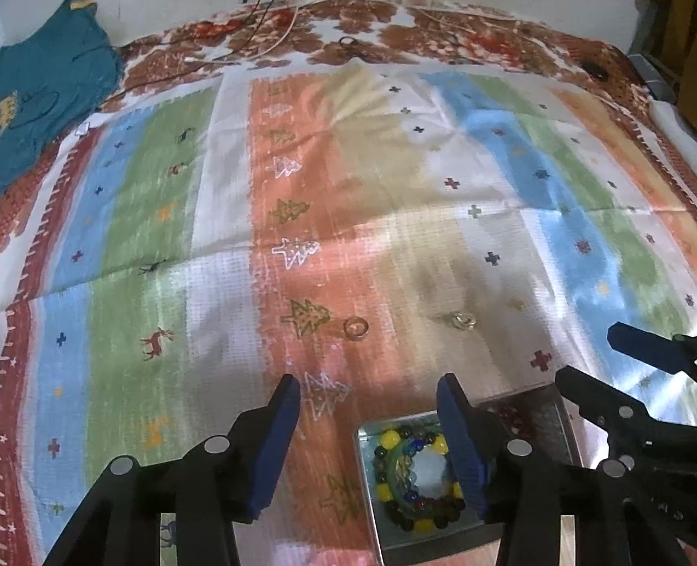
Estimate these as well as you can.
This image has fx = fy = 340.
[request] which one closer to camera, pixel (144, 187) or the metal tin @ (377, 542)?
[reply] metal tin @ (377, 542)
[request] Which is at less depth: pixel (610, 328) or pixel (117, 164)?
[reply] pixel (610, 328)
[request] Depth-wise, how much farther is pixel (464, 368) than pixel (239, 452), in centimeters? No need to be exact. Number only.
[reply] 19
